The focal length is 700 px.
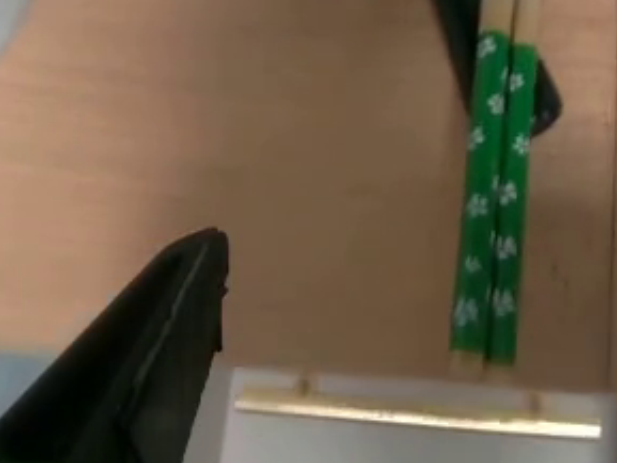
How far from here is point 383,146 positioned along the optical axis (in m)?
0.19

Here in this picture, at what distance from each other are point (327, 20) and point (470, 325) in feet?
0.32

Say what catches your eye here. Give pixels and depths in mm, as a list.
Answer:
- chopsticks (494, 210): 169 mm

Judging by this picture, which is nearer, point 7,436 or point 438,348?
point 7,436

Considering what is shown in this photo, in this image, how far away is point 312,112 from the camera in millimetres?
192

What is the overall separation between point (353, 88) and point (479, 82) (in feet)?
0.11

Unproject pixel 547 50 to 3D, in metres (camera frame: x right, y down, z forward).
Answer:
(0.066, -0.051, 0.187)

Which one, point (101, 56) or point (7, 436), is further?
point (101, 56)

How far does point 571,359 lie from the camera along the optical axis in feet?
0.53

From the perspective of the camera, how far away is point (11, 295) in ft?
0.62

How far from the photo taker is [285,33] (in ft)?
0.66

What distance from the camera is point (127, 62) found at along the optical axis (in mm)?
207

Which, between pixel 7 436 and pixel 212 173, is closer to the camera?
pixel 7 436

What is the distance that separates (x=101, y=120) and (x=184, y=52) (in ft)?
0.10

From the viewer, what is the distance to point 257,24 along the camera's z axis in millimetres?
204

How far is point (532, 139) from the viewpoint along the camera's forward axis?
17.9cm

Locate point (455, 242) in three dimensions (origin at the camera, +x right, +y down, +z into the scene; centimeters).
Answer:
(3.8, 0.3, 17.4)

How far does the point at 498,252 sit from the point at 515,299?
1.2cm
